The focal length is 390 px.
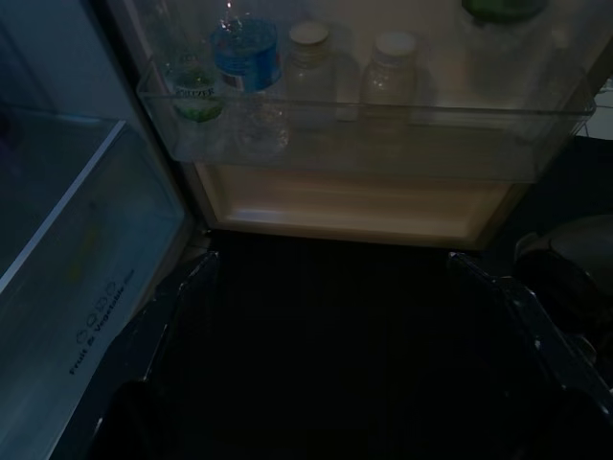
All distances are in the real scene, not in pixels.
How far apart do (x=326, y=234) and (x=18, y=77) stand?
48.9cm

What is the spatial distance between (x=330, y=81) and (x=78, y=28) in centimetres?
29.7

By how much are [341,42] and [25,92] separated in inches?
16.92

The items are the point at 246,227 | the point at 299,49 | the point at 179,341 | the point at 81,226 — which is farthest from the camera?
the point at 246,227

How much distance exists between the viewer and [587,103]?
14.06 inches

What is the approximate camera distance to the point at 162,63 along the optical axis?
1.257ft

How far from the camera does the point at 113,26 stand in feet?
1.362

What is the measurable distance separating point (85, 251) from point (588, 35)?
2.009ft

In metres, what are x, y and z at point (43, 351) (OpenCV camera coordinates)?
(-0.329, 0.153, 0.472)

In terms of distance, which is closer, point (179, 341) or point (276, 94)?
point (179, 341)

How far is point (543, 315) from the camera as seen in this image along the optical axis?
78 mm

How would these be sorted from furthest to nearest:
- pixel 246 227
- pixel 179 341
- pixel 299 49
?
1. pixel 246 227
2. pixel 299 49
3. pixel 179 341

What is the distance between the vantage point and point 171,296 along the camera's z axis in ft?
0.273

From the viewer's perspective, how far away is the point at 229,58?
348 mm

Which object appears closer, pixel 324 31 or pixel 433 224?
pixel 324 31

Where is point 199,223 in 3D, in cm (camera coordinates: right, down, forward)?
(-20.2, -0.7, 70.9)

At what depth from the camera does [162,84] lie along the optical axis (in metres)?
0.392

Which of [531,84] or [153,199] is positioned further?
[153,199]

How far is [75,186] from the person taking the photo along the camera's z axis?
1.538 feet

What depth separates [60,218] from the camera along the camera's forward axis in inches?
17.78

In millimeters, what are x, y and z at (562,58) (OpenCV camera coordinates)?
(245, -164, 374)

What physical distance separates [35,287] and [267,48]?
1.217 feet
